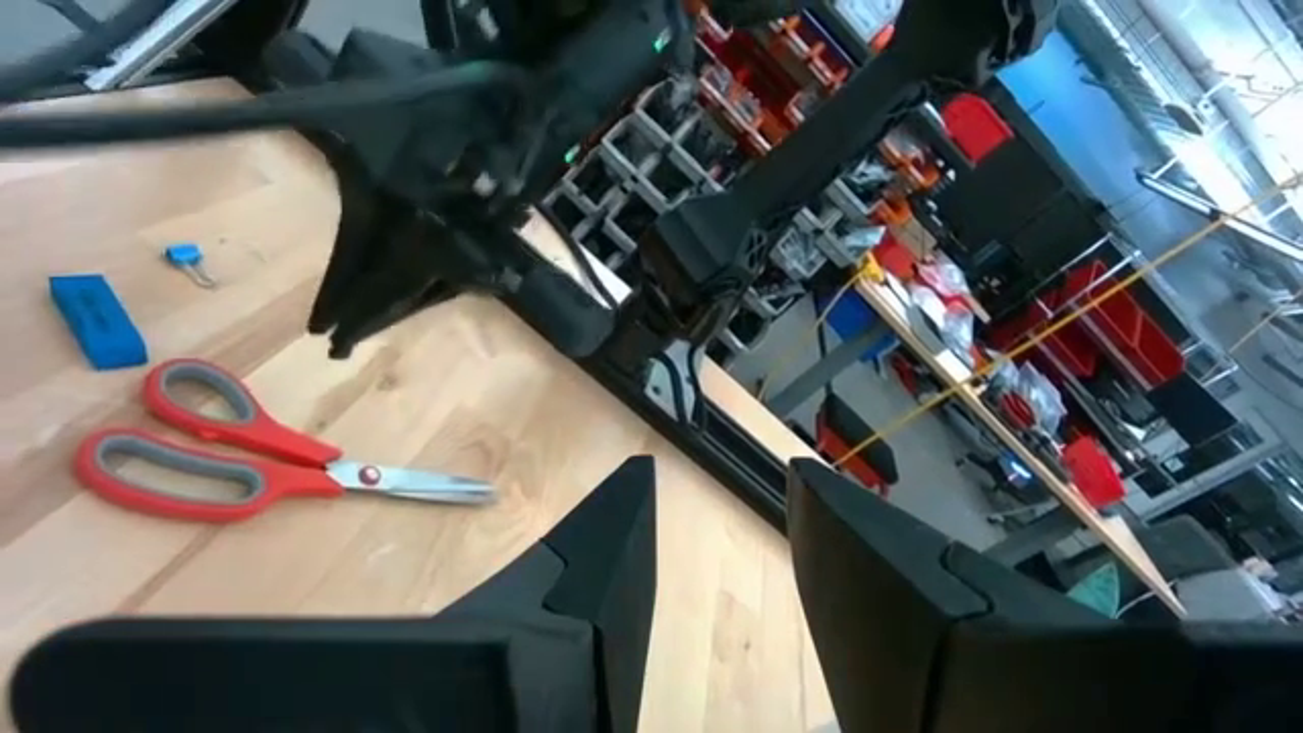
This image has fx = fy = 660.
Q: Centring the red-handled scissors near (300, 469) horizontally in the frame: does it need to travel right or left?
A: right
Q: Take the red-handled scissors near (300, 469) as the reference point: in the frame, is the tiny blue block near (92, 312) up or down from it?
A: up
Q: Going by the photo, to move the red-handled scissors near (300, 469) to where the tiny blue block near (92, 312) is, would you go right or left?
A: left
